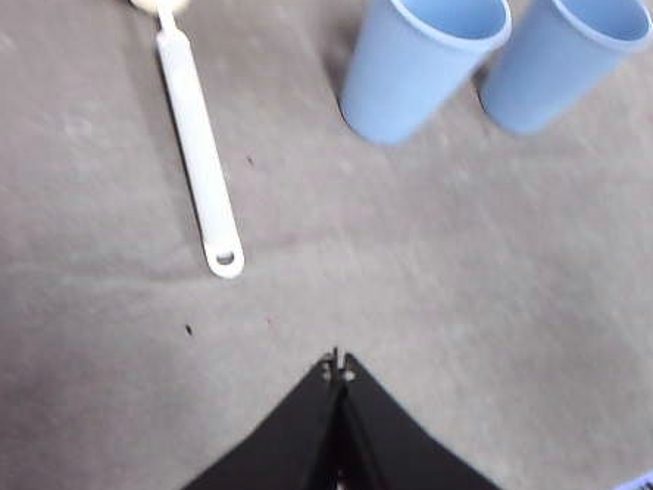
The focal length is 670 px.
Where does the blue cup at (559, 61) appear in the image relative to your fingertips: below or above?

above

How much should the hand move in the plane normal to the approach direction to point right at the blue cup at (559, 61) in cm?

14.3 cm to the right, 3.0 cm up

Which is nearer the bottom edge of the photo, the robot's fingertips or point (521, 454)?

point (521, 454)

